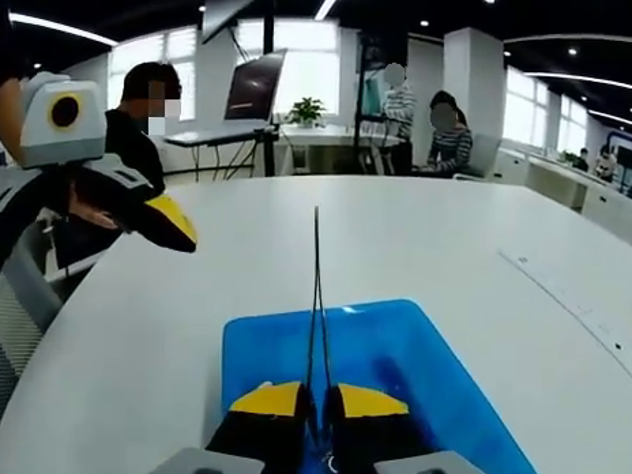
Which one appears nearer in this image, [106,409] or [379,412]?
[379,412]

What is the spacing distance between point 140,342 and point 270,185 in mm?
491

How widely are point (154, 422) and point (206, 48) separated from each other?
4.80 m

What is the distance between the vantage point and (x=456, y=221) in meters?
0.48

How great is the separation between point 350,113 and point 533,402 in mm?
4501

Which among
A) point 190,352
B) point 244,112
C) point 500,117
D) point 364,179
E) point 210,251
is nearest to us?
point 190,352

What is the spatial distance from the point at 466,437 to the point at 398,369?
0.251ft

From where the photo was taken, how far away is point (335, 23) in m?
3.56

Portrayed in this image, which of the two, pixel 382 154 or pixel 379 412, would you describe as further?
pixel 382 154

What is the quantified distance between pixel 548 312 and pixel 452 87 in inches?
178.00

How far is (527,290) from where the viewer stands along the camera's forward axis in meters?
0.28

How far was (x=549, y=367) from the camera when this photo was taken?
16.7 cm

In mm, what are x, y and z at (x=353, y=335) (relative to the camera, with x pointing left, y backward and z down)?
(-24, -178, 64)

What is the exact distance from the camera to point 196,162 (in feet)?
13.25

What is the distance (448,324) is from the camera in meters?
0.23

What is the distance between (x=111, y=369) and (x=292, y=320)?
15.5cm

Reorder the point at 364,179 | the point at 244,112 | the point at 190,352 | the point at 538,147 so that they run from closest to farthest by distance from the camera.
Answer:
the point at 190,352, the point at 364,179, the point at 244,112, the point at 538,147

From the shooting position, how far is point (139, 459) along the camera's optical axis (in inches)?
4.16

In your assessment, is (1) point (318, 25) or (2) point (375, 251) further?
(1) point (318, 25)

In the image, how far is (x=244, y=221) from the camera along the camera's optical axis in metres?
0.44

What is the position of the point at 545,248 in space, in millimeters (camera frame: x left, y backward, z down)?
(-397, -382, 13)

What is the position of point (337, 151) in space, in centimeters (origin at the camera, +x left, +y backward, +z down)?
(-20.2, -271.4, -83.1)

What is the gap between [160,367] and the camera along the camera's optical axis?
17.7cm
